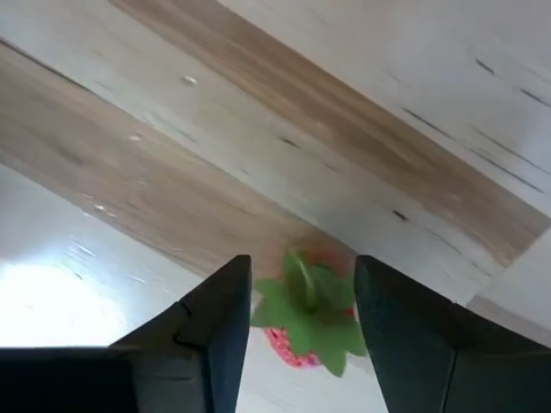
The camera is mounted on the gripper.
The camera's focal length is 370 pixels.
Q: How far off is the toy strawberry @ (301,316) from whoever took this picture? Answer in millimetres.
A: I'd estimate 125 mm.
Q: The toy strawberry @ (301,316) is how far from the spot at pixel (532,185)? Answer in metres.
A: About 0.083 m apart.
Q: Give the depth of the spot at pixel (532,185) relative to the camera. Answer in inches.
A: Close to 4.4 in.
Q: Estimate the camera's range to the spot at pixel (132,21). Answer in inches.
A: Somewhere near 4.4 in.
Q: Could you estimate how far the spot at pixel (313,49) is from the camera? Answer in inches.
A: Roughly 4.2 in.
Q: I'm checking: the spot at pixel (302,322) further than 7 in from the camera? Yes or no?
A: no
